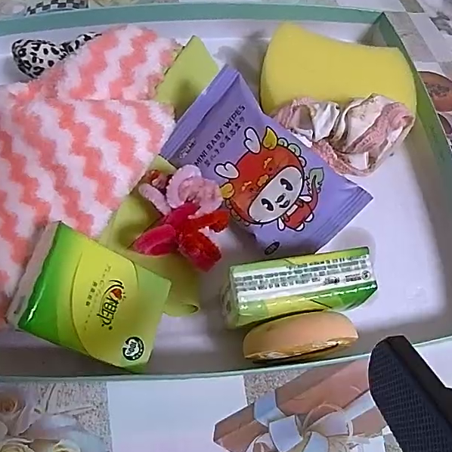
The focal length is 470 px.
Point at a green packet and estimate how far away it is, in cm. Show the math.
Location: (85, 298)
Edges: (72, 348), (113, 251)
Size in the image = √((113 - 72)² + (348 - 251)²) = 105 px
True size ≈ 4.5 cm
Depth = focal length × true size / size in the image = 470 × 4.5 / 105 = 20.1 cm
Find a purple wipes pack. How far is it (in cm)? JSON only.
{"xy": [279, 186], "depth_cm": 22.2}
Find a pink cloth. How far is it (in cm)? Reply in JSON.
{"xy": [60, 145], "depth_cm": 21.0}
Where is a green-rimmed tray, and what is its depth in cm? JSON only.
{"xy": [417, 227], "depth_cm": 24.8}
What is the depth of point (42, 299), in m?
0.17
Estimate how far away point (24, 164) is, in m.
0.21
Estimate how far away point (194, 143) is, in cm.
24.7
